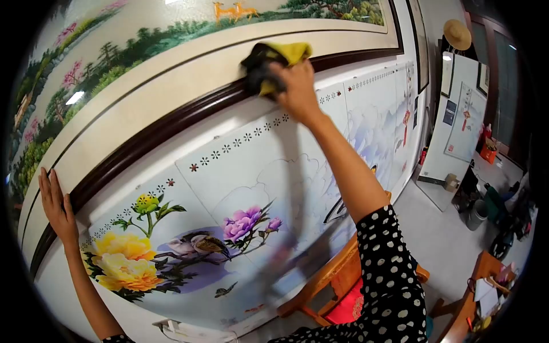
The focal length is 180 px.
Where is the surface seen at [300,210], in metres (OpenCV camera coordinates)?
(0.087, 0.164, 0.573)

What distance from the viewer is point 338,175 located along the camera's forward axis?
31.5cm

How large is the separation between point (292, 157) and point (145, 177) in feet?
1.167

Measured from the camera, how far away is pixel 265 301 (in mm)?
735

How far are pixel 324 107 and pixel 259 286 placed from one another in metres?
0.748

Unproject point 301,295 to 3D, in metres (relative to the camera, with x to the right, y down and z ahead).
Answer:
(0.077, 0.398, 0.409)

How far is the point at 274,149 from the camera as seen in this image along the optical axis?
1.383 ft

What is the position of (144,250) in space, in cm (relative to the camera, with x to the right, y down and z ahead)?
(-32.4, 21.9, 30.5)

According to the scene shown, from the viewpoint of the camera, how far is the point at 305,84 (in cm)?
31.0

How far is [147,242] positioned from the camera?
30.8 cm

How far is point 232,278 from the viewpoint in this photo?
51.0cm

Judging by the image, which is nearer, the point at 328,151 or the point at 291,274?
the point at 328,151

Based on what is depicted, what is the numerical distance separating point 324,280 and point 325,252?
422 millimetres

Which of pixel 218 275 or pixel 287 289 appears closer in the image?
pixel 218 275

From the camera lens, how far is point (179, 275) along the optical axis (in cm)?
38.4

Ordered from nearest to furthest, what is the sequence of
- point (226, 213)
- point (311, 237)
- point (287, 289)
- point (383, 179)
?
point (226, 213) < point (311, 237) < point (287, 289) < point (383, 179)

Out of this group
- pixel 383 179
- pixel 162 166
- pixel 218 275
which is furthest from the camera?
pixel 383 179

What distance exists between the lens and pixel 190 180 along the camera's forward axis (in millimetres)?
332

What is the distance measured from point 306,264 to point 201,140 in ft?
2.596

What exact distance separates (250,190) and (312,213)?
302mm

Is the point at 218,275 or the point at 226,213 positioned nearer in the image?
the point at 226,213

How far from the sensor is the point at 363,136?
0.636m

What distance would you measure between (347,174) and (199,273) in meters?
0.499
